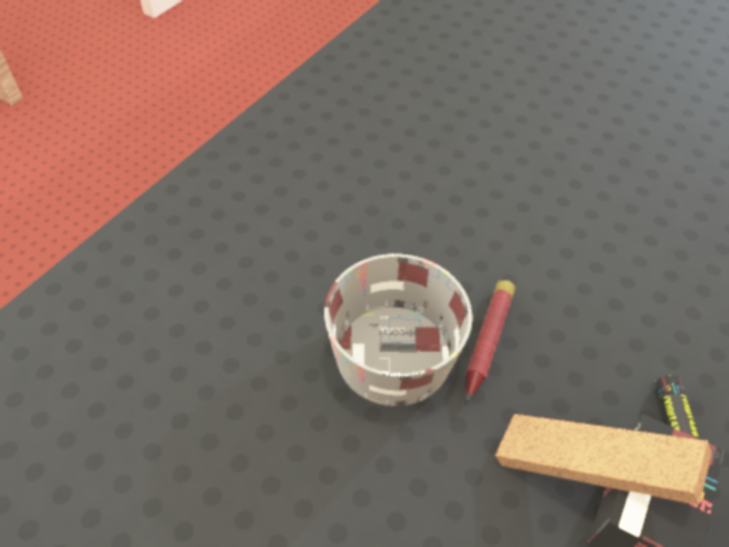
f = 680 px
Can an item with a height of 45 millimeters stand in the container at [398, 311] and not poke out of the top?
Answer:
yes
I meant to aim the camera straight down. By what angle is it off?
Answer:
37°
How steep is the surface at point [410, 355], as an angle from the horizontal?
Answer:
0°
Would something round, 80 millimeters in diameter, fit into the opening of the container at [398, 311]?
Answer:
yes
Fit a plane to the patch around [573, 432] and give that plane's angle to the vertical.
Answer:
56°
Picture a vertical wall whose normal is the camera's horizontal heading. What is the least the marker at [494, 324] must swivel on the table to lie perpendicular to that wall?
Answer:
20°
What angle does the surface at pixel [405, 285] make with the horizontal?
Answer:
82°
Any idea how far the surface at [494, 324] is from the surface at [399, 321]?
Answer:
91 millimeters
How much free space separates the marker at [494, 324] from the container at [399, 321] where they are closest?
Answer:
14 millimeters
